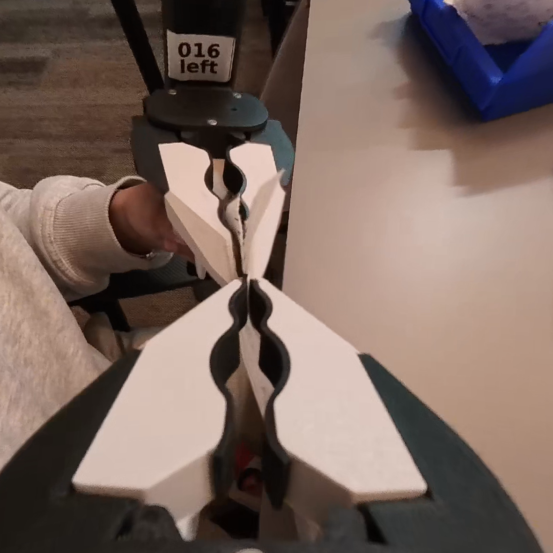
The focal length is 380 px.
<question>Estimate the camera's range to the grey table at pixel (459,301).
1: 0.173 metres
2: 0.633 metres
3: 0.331 metres
4: 0.090 metres</question>
<answer>3</answer>
<question>Estimate the camera's range to the spot at (179,421).
1: 0.038 metres
2: 0.259 metres
3: 0.136 metres
4: 0.072 metres</question>
<answer>4</answer>
<question>Estimate the camera's range to the spot at (378,45).
1: 0.471 metres
2: 0.926 metres</question>
<answer>1</answer>
